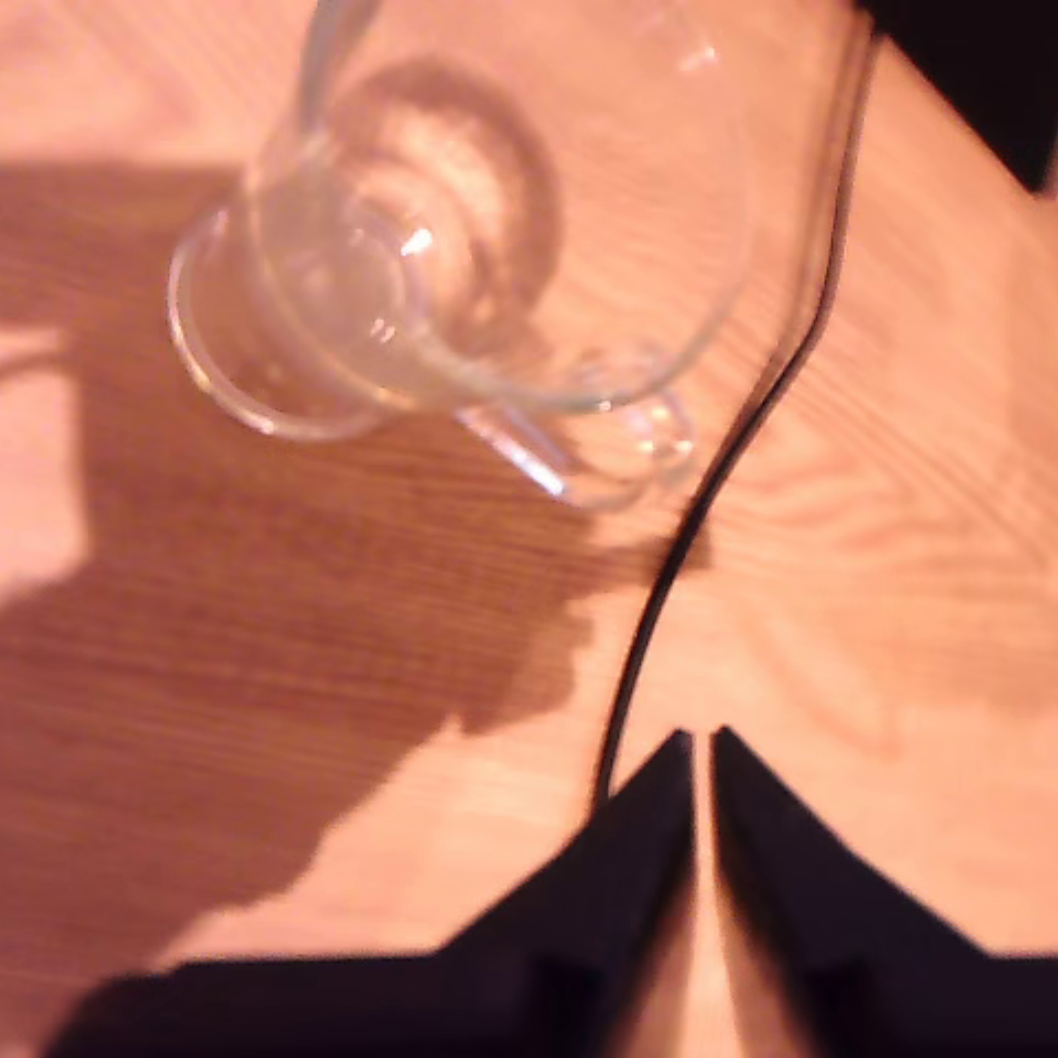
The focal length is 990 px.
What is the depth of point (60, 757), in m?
0.192
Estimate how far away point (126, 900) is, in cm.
19.8
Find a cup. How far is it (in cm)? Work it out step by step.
Location: (483, 225)
Opposite edges: (248, 166), (738, 279)
Span in the image = √((738 − 248)² + (279 − 166)²) = 503 px
Physical span ≈ 13.1 cm
Distance from the camera = focal length × physical span ÷ span in the image = 990 × 13.1 ÷ 503 = 25.8 cm
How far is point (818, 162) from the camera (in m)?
0.307
